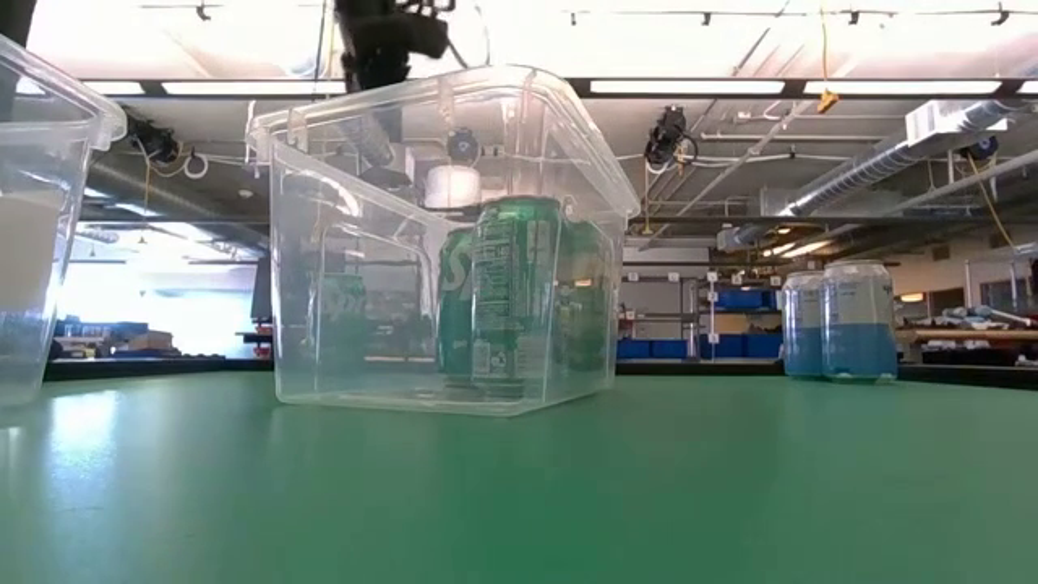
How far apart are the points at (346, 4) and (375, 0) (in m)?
0.029
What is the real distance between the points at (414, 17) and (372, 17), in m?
0.044
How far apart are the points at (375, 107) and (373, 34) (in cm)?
9.2
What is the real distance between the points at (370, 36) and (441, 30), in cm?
11.4
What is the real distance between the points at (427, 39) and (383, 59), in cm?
5.7
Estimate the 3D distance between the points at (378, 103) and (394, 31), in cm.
9.1
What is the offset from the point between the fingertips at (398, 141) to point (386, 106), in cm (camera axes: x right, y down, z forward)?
-0.7, -3.1, -2.3
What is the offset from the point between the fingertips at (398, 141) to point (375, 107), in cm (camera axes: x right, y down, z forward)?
-1.8, -2.8, -2.8
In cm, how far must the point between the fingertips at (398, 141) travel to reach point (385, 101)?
4.4
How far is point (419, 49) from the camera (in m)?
0.503
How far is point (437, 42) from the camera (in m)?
0.562
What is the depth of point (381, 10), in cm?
53.6
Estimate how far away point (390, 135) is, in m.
0.572
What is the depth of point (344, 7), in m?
0.529
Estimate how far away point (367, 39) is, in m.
0.472
